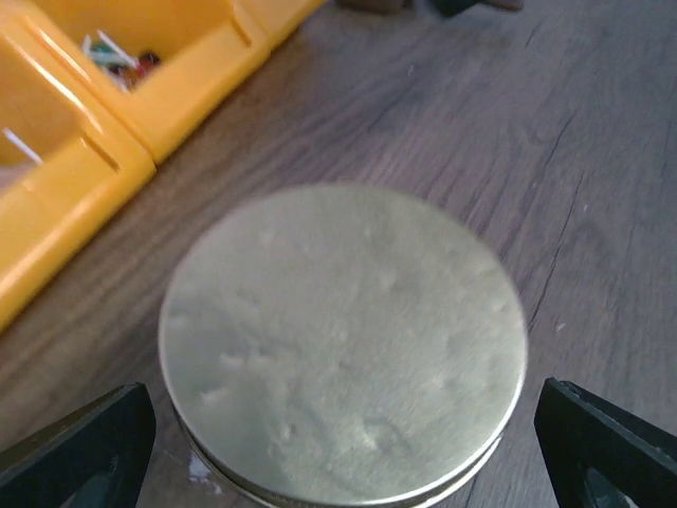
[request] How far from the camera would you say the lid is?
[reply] It's about 9.0 cm away.
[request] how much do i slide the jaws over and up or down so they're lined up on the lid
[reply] Move the gripper 0.0 cm to the left and 1.8 cm up.
